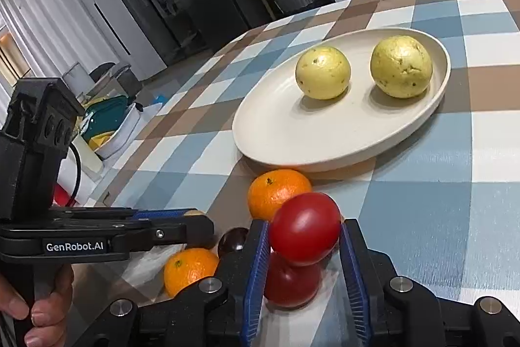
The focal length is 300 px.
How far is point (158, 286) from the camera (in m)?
0.20
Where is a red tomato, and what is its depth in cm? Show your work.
Pixel: (304, 228)
Endpoints: (283, 256), (330, 198)
Size in pixels = sqrt((330 - 283)^2 + (256 - 198)^2) = 75 px
Actual size: about 3.0 cm
Depth = focal length * actual size / size in pixels = 300 * 3.0 / 75 = 12.0 cm
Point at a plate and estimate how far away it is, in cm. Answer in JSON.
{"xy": [279, 128], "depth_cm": 27.7}
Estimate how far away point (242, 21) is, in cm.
228.9
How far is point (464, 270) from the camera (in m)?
0.12
